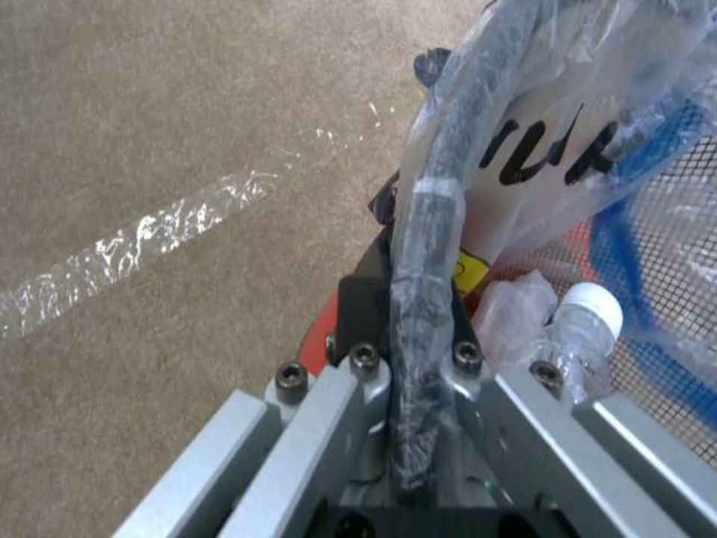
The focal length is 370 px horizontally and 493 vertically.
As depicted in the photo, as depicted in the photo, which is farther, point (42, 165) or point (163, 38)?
point (163, 38)

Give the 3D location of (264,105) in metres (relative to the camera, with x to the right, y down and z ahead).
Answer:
(-0.142, -0.186, 0.557)

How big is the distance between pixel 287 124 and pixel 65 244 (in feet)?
1.001

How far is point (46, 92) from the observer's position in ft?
1.489

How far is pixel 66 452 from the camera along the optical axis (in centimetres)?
34.6

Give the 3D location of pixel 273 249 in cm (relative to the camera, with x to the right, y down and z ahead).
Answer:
(-11.0, -1.8, 47.9)

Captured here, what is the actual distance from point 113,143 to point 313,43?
341 millimetres

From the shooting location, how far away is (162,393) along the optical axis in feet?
1.264

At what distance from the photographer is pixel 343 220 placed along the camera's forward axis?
52.4cm

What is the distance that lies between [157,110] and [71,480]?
0.344 m

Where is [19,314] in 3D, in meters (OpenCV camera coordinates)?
(-0.341, 0.036, 0.366)

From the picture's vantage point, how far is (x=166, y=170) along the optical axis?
467 mm

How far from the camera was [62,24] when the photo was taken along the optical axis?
1.628ft

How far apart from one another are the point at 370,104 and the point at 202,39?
0.898 ft

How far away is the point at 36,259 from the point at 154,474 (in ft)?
0.704

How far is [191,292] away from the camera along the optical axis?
42.9cm

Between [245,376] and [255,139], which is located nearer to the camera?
[245,376]

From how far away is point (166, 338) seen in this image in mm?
405

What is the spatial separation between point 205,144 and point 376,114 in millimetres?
273

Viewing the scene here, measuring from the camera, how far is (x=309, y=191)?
527mm

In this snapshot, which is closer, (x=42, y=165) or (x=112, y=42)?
(x=42, y=165)
